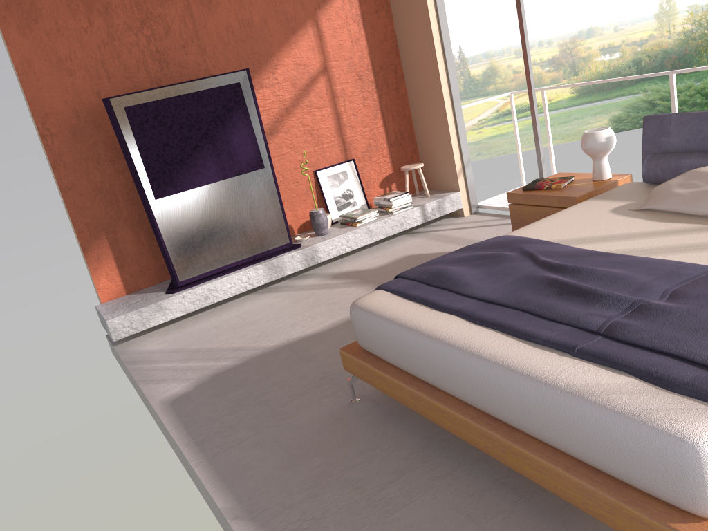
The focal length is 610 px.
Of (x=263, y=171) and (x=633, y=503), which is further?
(x=263, y=171)

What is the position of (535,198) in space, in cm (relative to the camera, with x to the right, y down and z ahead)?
(125, -46, 424)

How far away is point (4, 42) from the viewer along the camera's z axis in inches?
182

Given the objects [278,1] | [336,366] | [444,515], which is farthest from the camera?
[278,1]

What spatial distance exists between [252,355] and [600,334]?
2.54 metres

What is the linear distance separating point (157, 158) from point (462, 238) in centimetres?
272

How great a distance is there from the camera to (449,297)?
275 cm

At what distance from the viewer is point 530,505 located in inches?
87.9

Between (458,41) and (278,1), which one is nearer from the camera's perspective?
(278,1)

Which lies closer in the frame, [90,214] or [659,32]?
[90,214]

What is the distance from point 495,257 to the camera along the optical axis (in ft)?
10.0

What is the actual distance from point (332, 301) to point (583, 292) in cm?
263

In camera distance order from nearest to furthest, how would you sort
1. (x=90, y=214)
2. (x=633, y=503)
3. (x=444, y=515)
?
(x=633, y=503) → (x=444, y=515) → (x=90, y=214)

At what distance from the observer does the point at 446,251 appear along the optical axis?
534 centimetres

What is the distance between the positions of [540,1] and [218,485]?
21615 millimetres

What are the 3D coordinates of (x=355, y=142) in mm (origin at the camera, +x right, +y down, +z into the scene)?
(17, -1246, 6188)

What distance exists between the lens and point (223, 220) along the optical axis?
5.13 meters

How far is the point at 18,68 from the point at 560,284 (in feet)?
14.1

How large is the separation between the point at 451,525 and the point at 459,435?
0.33m

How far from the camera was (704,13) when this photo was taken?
793 inches

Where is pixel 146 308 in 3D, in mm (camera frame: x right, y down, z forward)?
(-1623, 333, 4804)

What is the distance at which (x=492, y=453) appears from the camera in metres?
2.23

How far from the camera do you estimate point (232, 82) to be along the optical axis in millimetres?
5076
